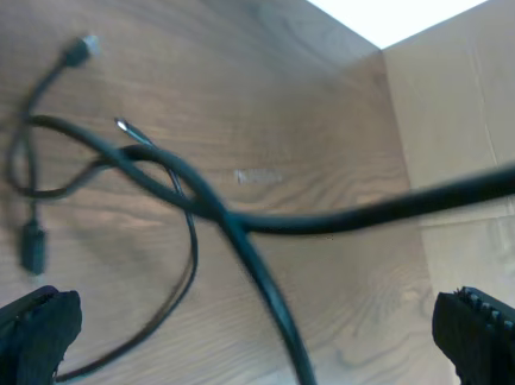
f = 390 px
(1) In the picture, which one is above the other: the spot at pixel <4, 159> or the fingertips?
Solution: the spot at pixel <4, 159>
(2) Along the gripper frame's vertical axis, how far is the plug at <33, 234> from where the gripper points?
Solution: 76 millimetres down
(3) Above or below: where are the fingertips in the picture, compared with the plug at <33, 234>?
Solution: below
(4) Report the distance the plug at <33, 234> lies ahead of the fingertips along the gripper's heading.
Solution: 140 millimetres
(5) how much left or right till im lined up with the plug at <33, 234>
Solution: 150 millimetres left
